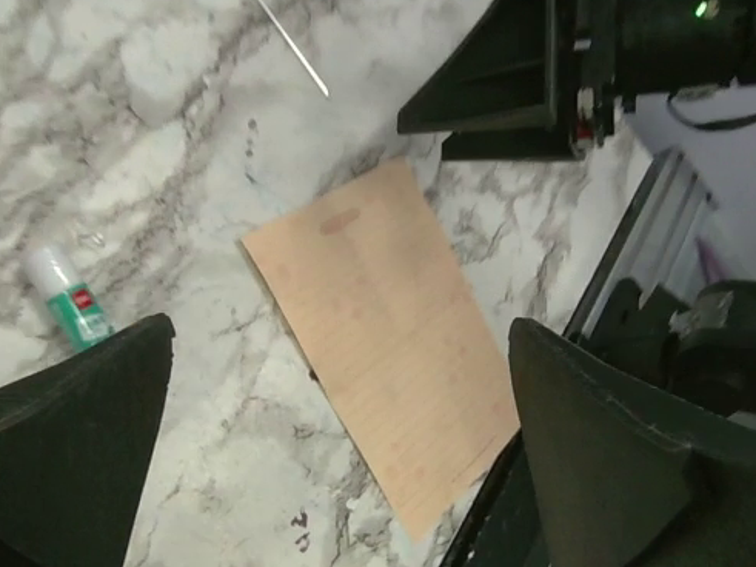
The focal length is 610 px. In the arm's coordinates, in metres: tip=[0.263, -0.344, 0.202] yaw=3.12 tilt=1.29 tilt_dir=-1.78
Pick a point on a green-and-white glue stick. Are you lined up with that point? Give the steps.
Green-and-white glue stick: pixel (56, 279)
Spot straight below the gripper: (146, 407)
Offset right in the picture ≈ -0.052 m
Offset up in the picture ≈ 0.052 m
Picture right, in the arm's axes = (cos(yaw), sin(yaw)) = (cos(3.12), sin(3.12)) = (-1.000, 0.022)
Picture up, in the arm's axes = (-sin(yaw), cos(yaw)) = (-0.022, -1.000)
Move = offset right · picture right + offset up · picture up = -0.052 · (-1.000, 0.022) + 0.052 · (-0.022, -1.000) = (0.051, -0.053) m
Target = tip + move = (0.263, -0.344) + (0.051, -0.053) = (0.314, -0.397) m
Length of the move = √(0.051² + (-0.053)²) = 0.074 m
Lined up (within 0.02 m)? 0.074 ≥ 0.02, so no
